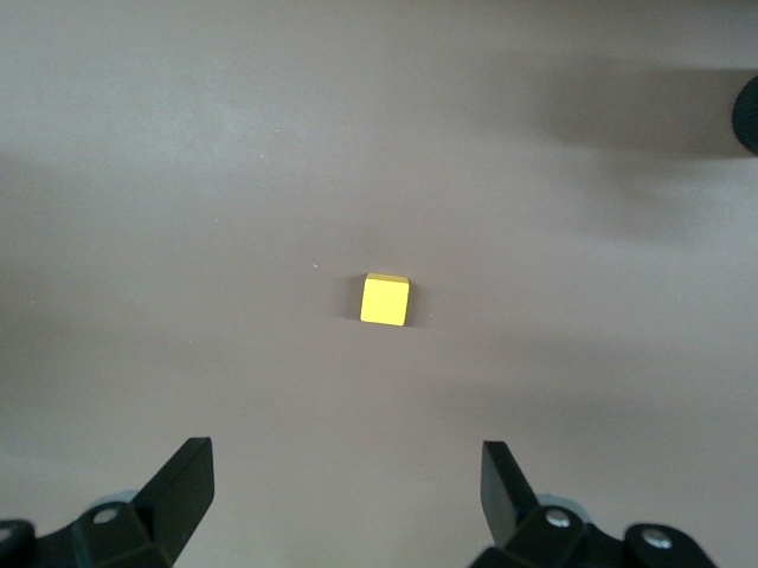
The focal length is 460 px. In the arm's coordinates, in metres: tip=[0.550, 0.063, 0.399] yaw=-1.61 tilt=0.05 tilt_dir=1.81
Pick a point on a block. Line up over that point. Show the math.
Block: at (384, 298)
Spot straight below the gripper: (383, 298)
Error right in the picture ≈ 0.001 m
Error up in the picture ≈ -0.001 m
Picture right, in the arm's axes = (cos(yaw), sin(yaw)) = (cos(-1.61), sin(-1.61)) = (-0.039, -0.999)
Picture up, in the arm's axes = (-sin(yaw), cos(yaw)) = (0.999, -0.039)
Move = error right × picture right + error up × picture up = 0.001 × (-0.039, -0.999) + (-0.001) × (0.999, -0.039) = (-0.001, -0.001) m
Target = tip + move = (0.550, 0.063) + (-0.001, -0.001) = (0.549, 0.062) m
Distance to move = √((-0.001)² + (-0.001)²) = 0.001 m
Lined up already (within 0.02 m)? 0.001 < 0.02, so yes
